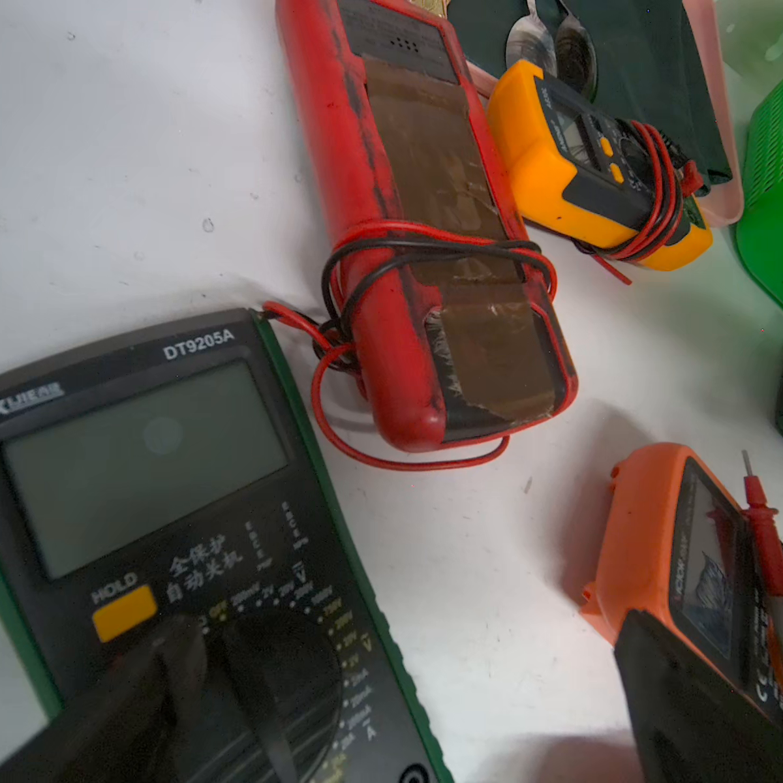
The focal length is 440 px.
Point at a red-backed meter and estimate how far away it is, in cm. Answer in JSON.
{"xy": [678, 566], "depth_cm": 15.7}
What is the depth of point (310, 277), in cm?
18.1
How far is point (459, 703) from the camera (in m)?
0.163
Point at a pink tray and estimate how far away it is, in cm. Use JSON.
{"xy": [721, 202], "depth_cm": 32.8}
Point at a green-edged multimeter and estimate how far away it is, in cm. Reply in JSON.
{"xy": [134, 477], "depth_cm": 11.8}
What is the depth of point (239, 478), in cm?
12.8
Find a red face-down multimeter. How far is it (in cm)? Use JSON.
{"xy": [465, 368], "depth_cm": 14.8}
